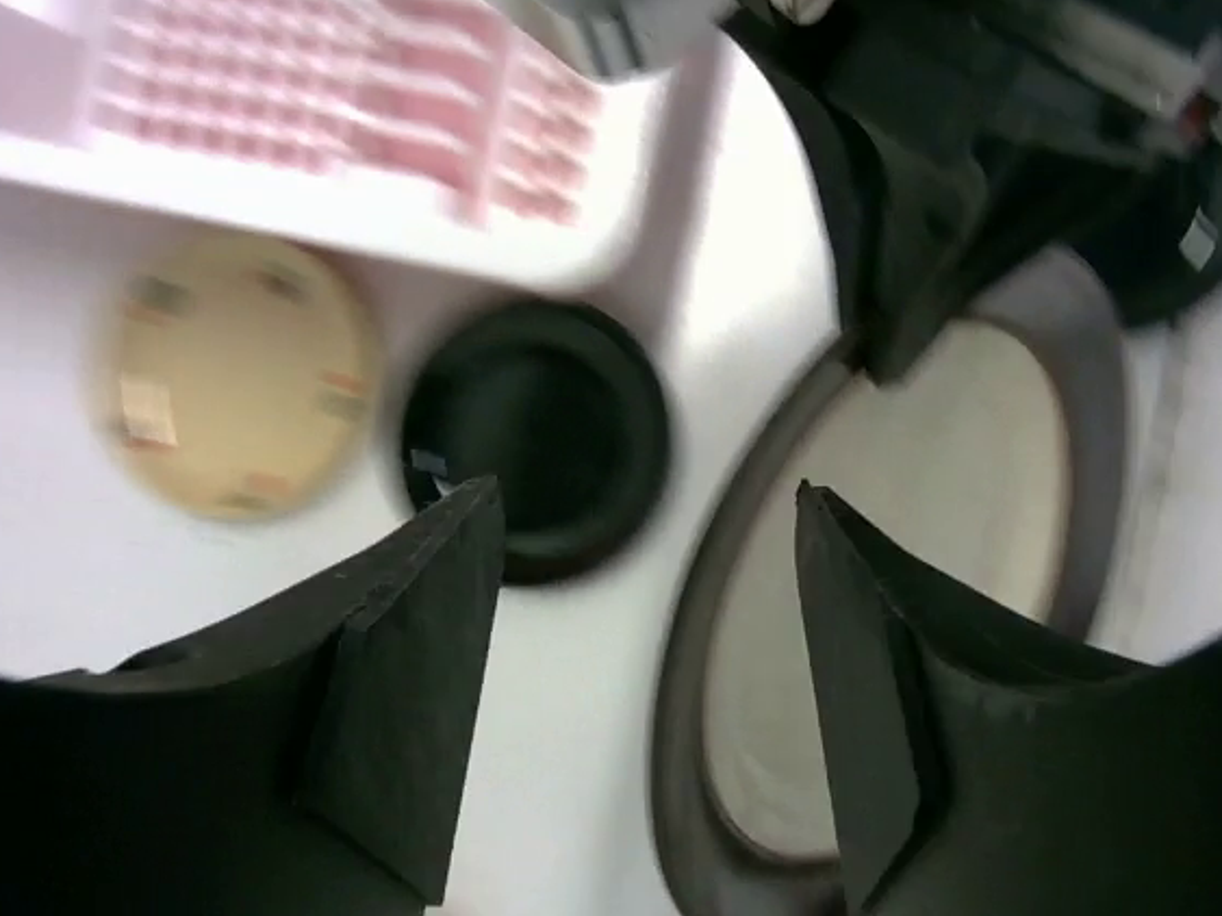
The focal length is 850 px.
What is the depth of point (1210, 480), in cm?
42.1
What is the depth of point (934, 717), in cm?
6.7
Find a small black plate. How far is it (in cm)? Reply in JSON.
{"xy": [541, 398], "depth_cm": 44.3}
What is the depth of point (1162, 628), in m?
0.42
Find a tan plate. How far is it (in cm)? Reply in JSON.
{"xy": [242, 354], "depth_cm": 45.8}
